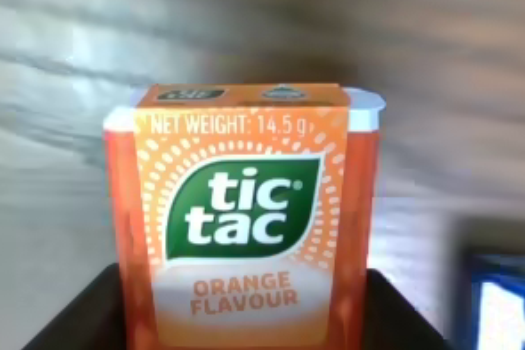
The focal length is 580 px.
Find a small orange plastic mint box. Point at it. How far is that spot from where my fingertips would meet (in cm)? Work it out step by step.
Where the fingertips would meet: at (232, 305), depth: about 9.6 cm
Small orange plastic mint box: at (241, 160), depth: about 7.3 cm
Forward = object depth - fingertip depth = 7.3 - 9.6 = -2.3 cm
Right of the fingertips: about 0.1 cm
Down from the fingertips: about -2.7 cm
Distance = sqrt(forward^2 + right^2 + down^2) = sqrt((-2.3)^2 + 0.1^2 + (-2.7)^2) = 3.5 cm
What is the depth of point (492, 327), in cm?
13.9
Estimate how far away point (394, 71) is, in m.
0.145
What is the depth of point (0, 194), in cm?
14.7
